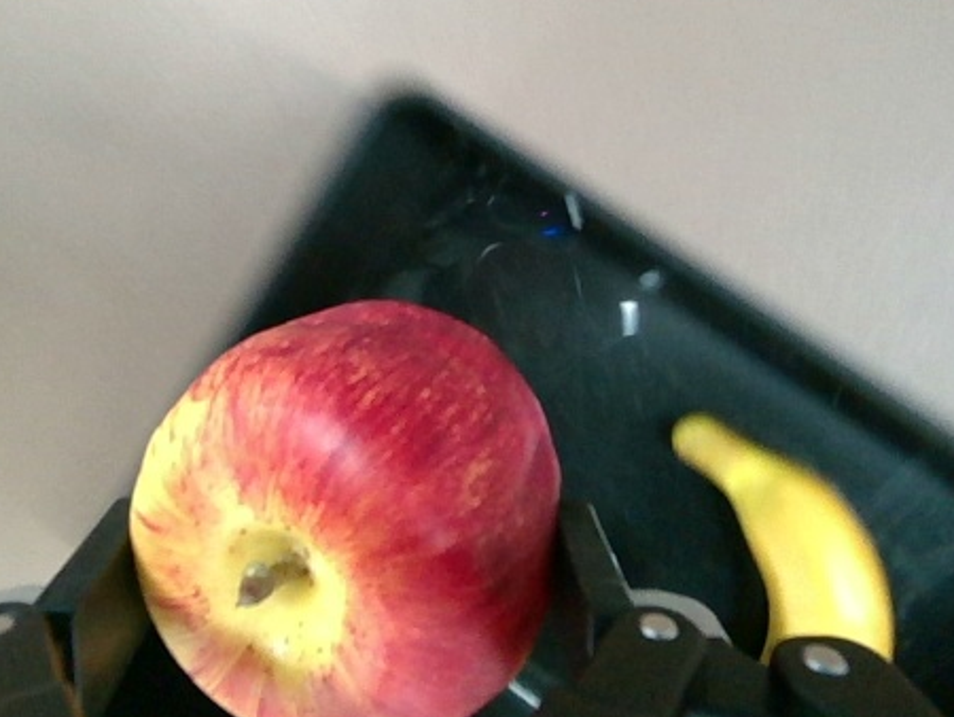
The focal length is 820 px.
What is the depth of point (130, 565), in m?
0.140
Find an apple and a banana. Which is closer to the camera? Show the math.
Apple: at (342, 520), depth ≈ 11.9 cm
Banana: at (823, 569), depth ≈ 28.8 cm
Compare the depths: 11.9 < 28.8
Answer: apple
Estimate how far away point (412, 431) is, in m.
0.124
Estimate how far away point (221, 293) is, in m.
0.364
